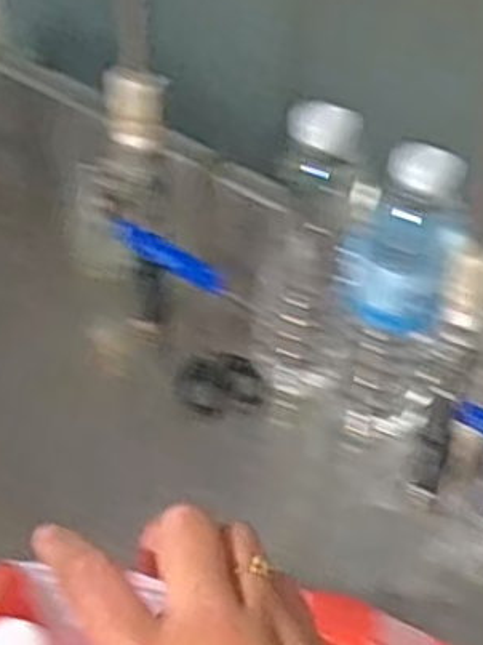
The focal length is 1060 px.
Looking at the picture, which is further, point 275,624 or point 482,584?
point 482,584

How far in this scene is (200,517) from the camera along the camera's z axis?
0.35 metres

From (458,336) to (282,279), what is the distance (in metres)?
0.14

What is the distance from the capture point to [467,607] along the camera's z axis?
2.303 ft

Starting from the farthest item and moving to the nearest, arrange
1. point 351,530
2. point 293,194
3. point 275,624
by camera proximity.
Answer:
point 351,530 > point 293,194 > point 275,624

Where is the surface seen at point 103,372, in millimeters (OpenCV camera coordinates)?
(-126, 46, 971)

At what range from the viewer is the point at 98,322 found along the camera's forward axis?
93.5 centimetres

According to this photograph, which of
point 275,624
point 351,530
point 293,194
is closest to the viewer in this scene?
point 275,624

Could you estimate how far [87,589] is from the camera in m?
0.33

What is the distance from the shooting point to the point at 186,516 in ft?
1.13

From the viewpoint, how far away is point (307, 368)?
738mm

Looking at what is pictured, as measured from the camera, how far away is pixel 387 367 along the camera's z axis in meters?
0.70

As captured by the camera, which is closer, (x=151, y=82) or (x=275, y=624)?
(x=275, y=624)

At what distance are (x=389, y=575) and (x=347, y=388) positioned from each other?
0.437ft

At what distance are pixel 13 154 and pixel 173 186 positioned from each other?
29.7 centimetres

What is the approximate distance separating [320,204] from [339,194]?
0.043 ft

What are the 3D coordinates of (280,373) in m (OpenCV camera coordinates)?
(0.028, 0.037, 0.755)

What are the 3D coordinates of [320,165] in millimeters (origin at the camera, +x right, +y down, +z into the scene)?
(47, -92, 654)

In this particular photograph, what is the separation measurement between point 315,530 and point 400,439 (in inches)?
3.76

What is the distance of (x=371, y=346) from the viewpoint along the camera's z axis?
0.69 m

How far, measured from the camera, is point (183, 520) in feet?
1.13

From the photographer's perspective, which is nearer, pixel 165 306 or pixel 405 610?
pixel 405 610

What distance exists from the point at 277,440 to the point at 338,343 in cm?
10.0
